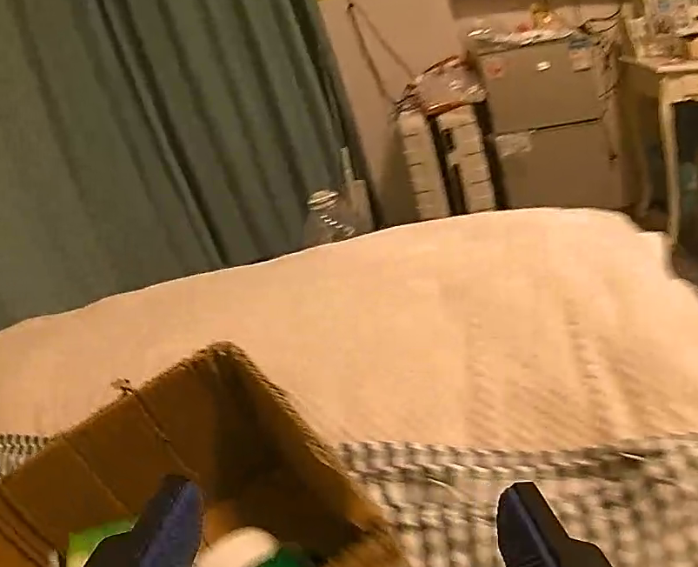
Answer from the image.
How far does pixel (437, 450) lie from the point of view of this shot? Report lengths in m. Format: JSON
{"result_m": 0.4}
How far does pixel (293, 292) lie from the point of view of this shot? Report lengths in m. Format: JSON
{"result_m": 0.6}
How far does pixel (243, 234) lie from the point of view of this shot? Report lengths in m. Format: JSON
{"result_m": 2.6}
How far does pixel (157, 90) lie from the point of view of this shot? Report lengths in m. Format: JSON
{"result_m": 2.3}
